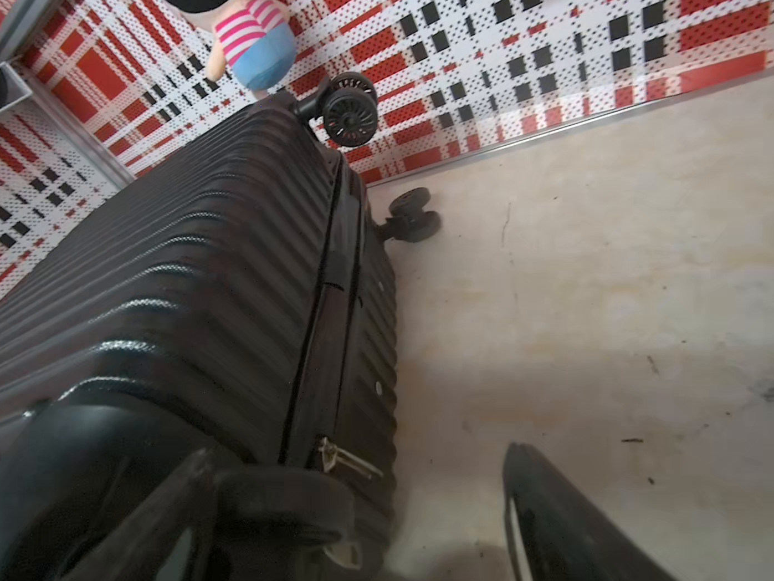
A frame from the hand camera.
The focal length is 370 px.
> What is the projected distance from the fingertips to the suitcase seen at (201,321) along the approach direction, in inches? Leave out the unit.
3.1
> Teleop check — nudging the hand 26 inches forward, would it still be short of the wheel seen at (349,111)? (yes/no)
no
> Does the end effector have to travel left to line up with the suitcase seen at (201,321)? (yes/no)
yes
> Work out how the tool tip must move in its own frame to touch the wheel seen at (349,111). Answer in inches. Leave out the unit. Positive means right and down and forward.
-0.3, -2.3, 11.9
